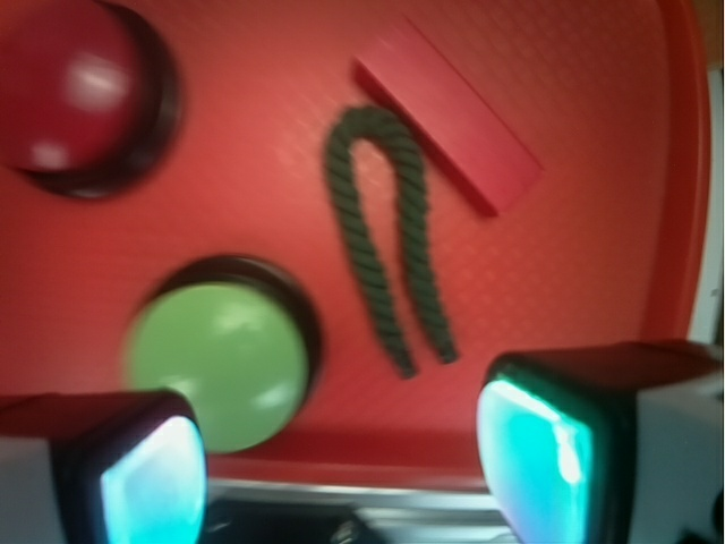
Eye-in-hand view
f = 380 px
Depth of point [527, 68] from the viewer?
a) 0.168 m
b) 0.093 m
a) 0.168 m

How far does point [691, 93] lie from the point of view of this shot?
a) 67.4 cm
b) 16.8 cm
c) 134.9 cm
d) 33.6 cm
b) 16.8 cm

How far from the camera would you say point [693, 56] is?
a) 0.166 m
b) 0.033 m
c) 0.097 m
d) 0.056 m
a) 0.166 m

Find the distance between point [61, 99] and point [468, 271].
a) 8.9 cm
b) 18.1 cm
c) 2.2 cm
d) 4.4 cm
b) 18.1 cm

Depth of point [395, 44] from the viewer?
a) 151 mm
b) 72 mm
a) 151 mm

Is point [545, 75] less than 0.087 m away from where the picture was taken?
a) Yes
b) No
b) No

